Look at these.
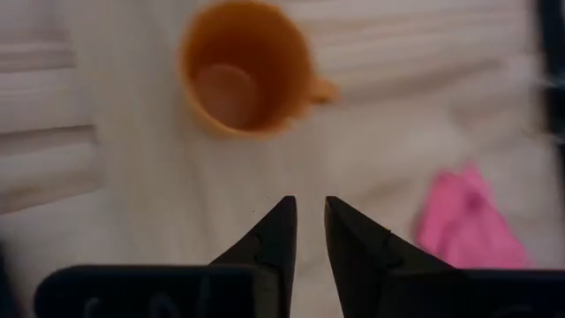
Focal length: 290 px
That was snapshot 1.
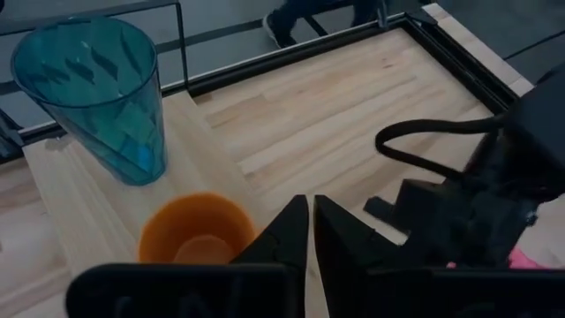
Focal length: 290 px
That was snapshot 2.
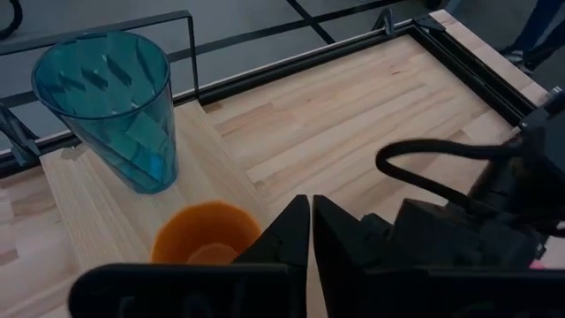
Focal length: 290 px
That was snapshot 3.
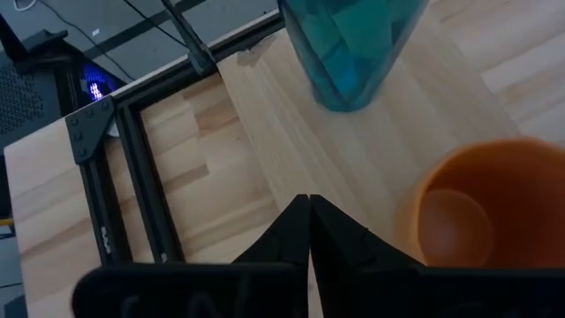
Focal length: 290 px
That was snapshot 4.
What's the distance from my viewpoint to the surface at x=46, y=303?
roughly 30.4 centimeters
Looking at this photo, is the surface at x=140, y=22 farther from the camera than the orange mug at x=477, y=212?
yep
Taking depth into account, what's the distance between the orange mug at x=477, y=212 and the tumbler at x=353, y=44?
roughly 16.1 centimeters
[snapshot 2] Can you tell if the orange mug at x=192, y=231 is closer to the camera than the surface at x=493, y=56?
yep
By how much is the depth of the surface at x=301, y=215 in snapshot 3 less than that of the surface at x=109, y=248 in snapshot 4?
20.4 centimeters
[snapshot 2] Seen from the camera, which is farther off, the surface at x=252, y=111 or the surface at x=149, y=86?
the surface at x=252, y=111
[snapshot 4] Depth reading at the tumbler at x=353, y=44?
roughly 14.0 centimeters
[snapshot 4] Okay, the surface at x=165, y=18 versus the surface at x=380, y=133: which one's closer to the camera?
the surface at x=380, y=133
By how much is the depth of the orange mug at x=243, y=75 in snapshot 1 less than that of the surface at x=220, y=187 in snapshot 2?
7.4 centimeters
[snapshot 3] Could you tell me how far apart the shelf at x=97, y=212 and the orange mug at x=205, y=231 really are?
roughly 13.1 centimeters
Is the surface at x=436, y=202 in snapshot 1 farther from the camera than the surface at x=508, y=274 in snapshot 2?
yep
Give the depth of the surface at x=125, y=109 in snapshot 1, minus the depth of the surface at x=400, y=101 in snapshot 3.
-31.9 centimeters
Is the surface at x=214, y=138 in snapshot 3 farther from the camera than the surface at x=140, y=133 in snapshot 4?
yep
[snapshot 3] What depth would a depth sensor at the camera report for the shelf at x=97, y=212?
roughly 31.0 centimeters
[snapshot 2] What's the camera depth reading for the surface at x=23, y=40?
roughly 19.4 centimeters
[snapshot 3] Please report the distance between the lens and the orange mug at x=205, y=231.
roughly 28.2 centimeters
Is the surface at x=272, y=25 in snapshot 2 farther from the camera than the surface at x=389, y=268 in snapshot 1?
yep
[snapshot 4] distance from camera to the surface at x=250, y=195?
roughly 29.0 centimeters
